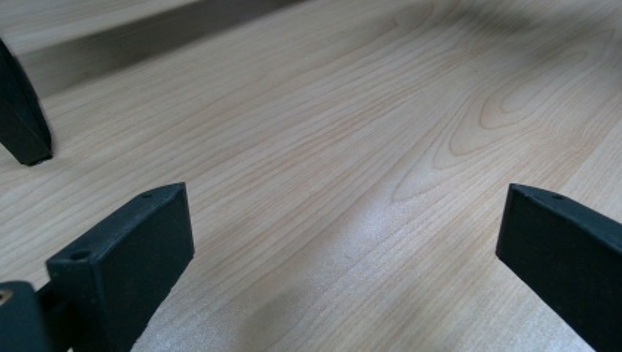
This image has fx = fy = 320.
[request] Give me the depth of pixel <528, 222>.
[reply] 8.2 cm.
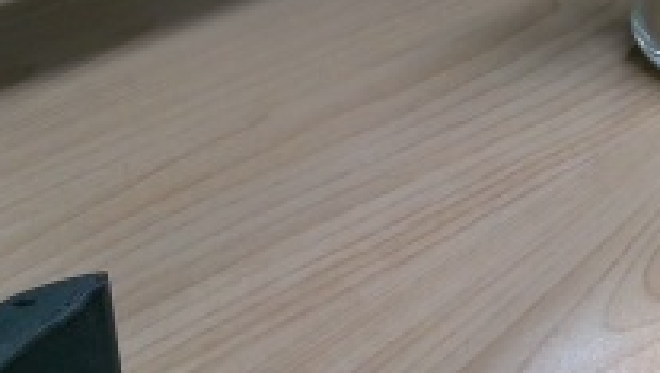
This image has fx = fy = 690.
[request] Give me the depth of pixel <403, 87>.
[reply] 29.6 cm.
